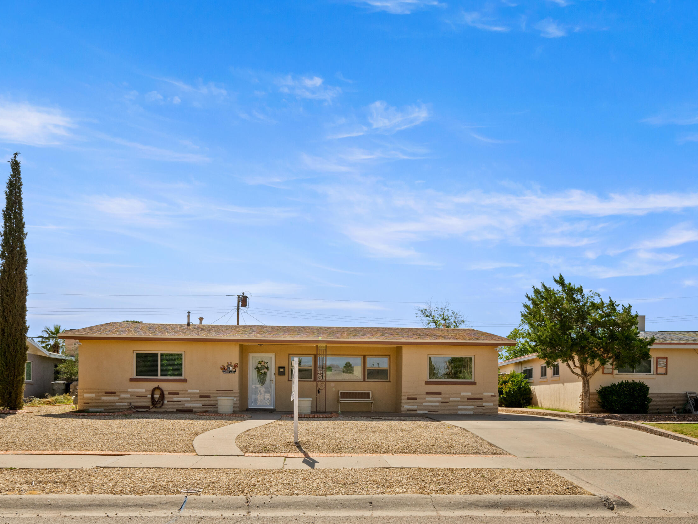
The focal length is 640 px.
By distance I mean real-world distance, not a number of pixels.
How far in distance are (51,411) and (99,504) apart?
14677 millimetres

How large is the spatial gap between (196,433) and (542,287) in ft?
47.6

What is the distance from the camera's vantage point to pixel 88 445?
40.1ft

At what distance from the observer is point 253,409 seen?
2240 centimetres

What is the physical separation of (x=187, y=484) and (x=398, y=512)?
2.90 m

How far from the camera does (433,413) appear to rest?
2178 cm

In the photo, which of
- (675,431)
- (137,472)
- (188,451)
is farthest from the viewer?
(675,431)

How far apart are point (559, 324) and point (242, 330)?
11.4 meters

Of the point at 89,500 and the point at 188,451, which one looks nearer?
the point at 89,500

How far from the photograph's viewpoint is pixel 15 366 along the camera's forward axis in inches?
796

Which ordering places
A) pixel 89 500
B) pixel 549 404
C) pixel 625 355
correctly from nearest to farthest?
pixel 89 500
pixel 625 355
pixel 549 404

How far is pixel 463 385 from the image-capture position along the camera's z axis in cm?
2213

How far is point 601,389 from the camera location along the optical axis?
24152 mm

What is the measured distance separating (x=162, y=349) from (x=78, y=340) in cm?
285

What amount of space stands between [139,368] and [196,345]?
206 centimetres

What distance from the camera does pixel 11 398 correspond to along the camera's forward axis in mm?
20032

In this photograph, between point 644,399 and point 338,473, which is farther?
point 644,399

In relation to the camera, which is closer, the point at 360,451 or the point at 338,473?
the point at 338,473

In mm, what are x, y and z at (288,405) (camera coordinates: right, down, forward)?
(-2107, 5028, 22487)

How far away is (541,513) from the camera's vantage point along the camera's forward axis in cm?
796

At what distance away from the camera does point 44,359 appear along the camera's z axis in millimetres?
32976

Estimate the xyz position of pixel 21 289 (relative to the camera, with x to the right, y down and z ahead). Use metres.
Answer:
(-10.56, 0.88, 20.47)

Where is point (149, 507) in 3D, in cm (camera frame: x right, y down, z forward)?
(-242, 297, 774)
